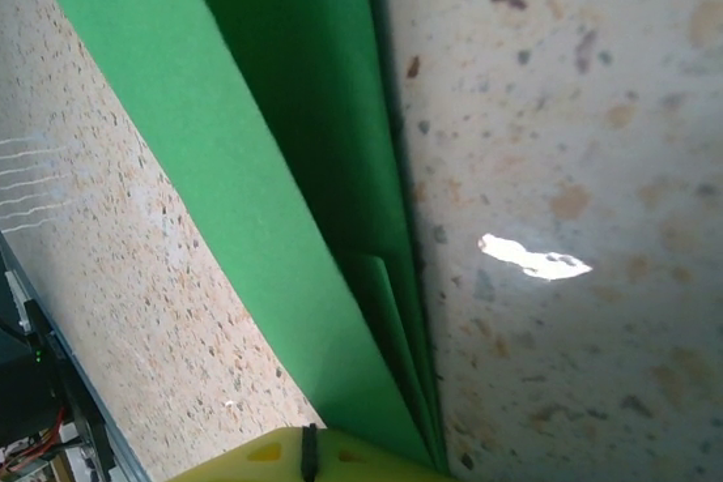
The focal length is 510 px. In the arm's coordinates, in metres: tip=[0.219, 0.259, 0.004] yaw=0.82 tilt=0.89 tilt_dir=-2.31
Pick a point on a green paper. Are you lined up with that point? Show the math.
Green paper: pixel (239, 65)
Spot straight below the gripper: (333, 444)
Offset right in the picture ≈ -0.007 m
Offset up in the picture ≈ 0.066 m
Picture right, in the arm's axes = (cos(yaw), sin(yaw)) = (cos(0.82), sin(0.82)) = (0.682, 0.731)
Picture up, in the arm's axes = (-sin(yaw), cos(yaw)) = (-0.731, 0.682)
Move = offset right × picture right + offset up × picture up = -0.007 × (0.682, 0.731) + 0.066 × (-0.731, 0.682) = (-0.053, 0.040) m
New position = tip + move = (0.219, 0.259) + (-0.053, 0.040) = (0.166, 0.299) m
Length of the move = √((-0.053)² + 0.040²) = 0.066 m
Lined up (within 0.02 m)? 0.066 ≥ 0.02, so no
